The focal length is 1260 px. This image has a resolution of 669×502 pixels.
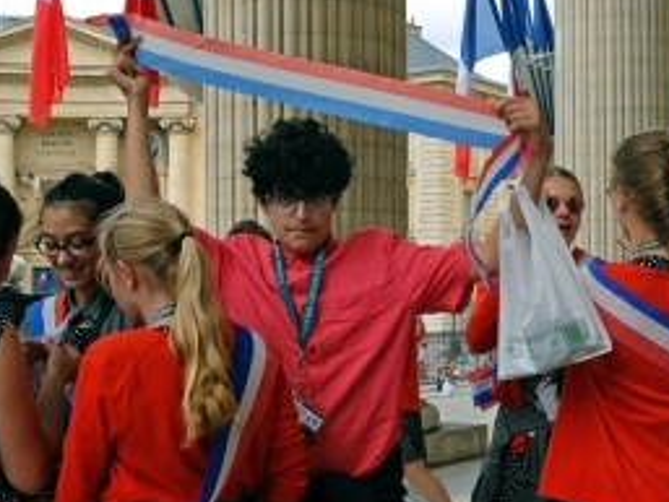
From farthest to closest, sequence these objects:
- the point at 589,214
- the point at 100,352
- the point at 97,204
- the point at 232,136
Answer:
1. the point at 589,214
2. the point at 232,136
3. the point at 97,204
4. the point at 100,352

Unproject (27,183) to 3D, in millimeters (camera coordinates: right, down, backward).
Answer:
(-14833, -3258, -61867)

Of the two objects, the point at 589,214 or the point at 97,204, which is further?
the point at 589,214

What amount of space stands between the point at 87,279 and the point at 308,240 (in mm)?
908

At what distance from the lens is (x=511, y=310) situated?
10.2 feet

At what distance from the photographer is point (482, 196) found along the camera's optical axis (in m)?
3.54

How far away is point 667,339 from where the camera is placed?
3.17 m

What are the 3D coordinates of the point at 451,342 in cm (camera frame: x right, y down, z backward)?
(256, 199, -2732)

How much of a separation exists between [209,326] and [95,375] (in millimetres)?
251

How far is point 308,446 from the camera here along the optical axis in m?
3.08

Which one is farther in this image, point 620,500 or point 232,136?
point 232,136

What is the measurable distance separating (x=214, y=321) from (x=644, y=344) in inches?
47.3

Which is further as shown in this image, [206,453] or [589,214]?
[589,214]

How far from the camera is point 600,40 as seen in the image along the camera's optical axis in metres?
13.3

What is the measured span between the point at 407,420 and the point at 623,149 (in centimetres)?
289

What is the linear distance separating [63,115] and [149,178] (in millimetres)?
59523

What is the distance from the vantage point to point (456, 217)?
2359 inches

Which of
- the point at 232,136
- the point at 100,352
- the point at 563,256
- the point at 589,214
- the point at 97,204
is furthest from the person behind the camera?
the point at 589,214

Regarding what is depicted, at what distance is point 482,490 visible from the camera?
4057mm

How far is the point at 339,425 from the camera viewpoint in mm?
3084

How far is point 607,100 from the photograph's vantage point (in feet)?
43.2

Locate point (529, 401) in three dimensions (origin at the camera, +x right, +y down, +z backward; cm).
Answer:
(62, 48, -397)

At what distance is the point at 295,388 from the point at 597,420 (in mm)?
805
